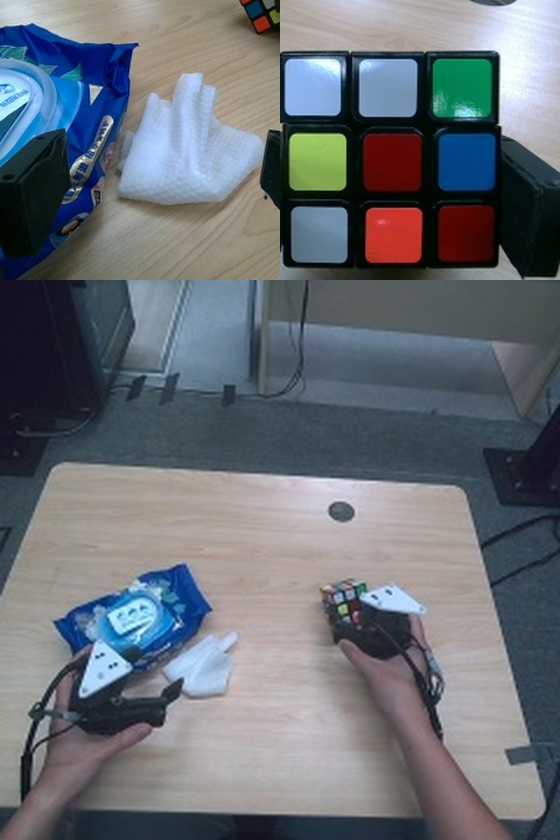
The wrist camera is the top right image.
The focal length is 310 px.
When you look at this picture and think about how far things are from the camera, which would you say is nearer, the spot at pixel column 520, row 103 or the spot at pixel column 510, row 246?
The spot at pixel column 510, row 246 is nearer.

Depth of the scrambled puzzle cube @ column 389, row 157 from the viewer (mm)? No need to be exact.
80 mm from the camera.

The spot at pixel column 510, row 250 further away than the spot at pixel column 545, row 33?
No

